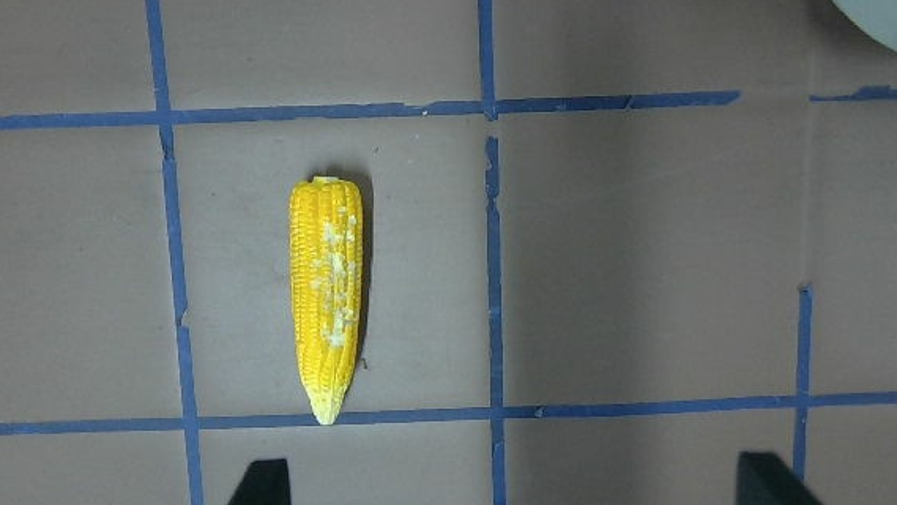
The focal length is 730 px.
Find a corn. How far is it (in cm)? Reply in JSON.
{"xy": [325, 207], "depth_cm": 49.8}
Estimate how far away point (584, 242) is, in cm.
54.8
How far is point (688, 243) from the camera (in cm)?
54.9
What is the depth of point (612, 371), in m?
0.564
